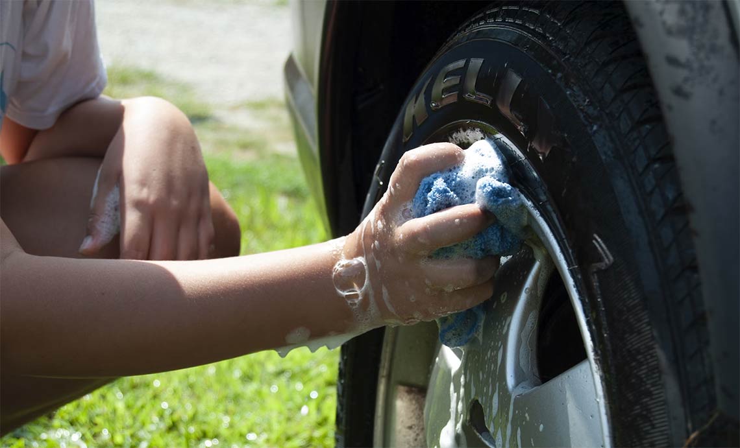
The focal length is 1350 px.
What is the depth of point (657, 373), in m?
0.838
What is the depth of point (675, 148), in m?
0.835
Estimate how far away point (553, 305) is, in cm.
103.4
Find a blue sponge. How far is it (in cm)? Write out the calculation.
Pixel: (487, 243)
Endpoints: (465, 343), (481, 140)
Apparent size = √((481 − 465)² + (343 − 140)²) = 204 px
Physical size ≈ 15.0 cm
Distance from the camera = focal length × physical size / apparent size = 1350 × 15.0 / 204 = 99.3 cm
